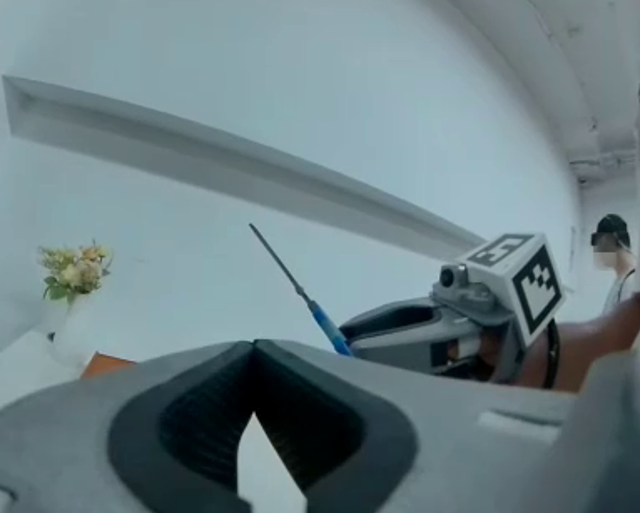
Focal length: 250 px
Depth-wise, of the point at <54, 164> and the point at <373, 244>, the nearer is the point at <54, 164>.
Relative to the camera, the point at <149, 64> sits at a depth of forty-eight centimetres.
The depth of the point at <50, 214> is fifty-one centimetres.
Seen from the camera, the point at <141, 127> lies at a depth of sixty-three centimetres.
The camera sees the point at <96, 199> at a depth of fifty-nine centimetres.
The distance between the lens and the point at <162, 84> is fifty-one centimetres.
Straight-line distance, the point at <141, 127> to the point at <96, 199>: twenty-nine centimetres.
